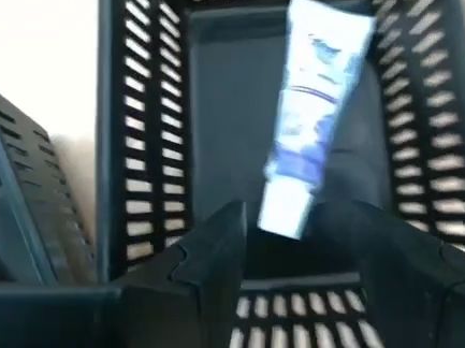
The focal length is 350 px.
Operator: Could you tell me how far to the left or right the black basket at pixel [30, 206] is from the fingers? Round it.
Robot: 8 cm left
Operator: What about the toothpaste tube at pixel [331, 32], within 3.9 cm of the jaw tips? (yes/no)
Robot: no
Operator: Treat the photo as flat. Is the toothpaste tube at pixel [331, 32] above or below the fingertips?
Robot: above
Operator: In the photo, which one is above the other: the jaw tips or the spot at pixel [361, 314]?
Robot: the jaw tips
